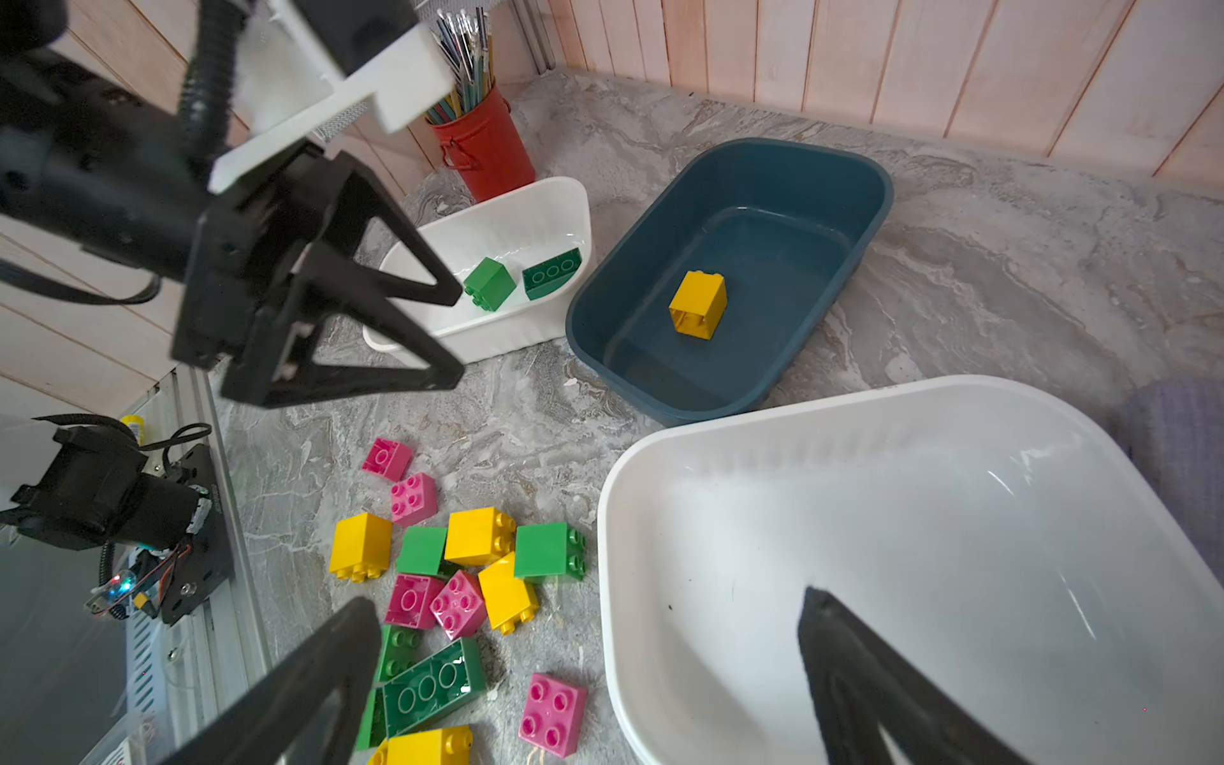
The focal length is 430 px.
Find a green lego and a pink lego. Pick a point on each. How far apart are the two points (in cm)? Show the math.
Green lego: pixel (550, 546), depth ~ 29.1 cm
Pink lego: pixel (550, 728), depth ~ 24.6 cm
Gap in the image plane ~ 8.2 cm
Depth gap = 29.1 - 24.6 = 4.5 cm
Straight-line distance = sqrt(gap in the image plane**2 + depth gap**2) = sqrt(8.2**2 + 4.5**2) = 9.4 cm
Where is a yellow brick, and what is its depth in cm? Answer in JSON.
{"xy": [482, 530], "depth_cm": 31.4}
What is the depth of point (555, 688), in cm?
25.9
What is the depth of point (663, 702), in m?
0.242
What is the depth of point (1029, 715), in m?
0.202
